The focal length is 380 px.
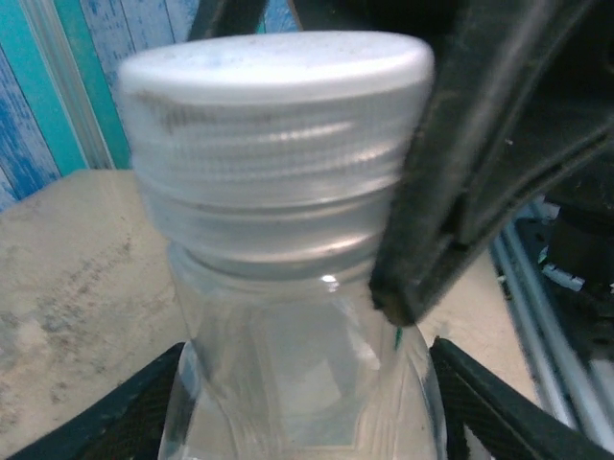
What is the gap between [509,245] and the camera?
41.7 centimetres

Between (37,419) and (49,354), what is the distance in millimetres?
67

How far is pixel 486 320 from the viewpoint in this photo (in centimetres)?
32.0

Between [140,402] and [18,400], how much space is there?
1.024 feet

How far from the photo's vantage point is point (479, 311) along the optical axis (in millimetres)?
330

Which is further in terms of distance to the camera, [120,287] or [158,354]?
[120,287]

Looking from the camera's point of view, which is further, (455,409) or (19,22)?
(19,22)

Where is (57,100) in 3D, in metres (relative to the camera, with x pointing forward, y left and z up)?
(0.690, 0.469, 0.243)

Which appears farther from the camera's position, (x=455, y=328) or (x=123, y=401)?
(x=455, y=328)

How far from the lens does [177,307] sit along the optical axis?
1.203ft

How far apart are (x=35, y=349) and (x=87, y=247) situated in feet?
0.556

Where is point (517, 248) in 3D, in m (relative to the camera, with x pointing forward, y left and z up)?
(0.404, -0.227, -0.020)

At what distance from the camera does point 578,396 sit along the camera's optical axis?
0.837 feet

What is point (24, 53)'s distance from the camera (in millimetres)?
630

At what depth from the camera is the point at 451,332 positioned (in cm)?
31.2

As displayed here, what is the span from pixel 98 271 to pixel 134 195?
207 millimetres

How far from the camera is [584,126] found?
2.80 inches
